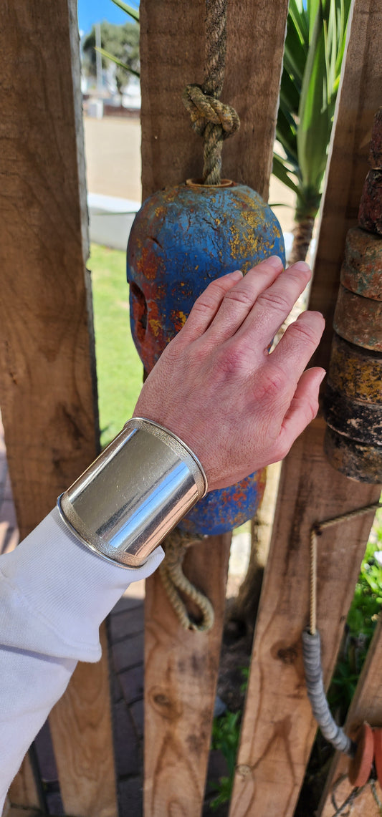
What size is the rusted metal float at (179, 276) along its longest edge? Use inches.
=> 10.2 in
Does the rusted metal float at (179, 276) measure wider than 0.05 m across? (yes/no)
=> Yes
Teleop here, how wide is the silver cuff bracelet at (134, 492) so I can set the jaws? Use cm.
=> 6.9 cm
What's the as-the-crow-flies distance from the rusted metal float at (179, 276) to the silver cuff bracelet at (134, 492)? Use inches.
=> 6.3 in
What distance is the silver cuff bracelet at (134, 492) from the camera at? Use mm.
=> 499 mm
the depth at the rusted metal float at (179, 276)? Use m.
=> 0.539 m
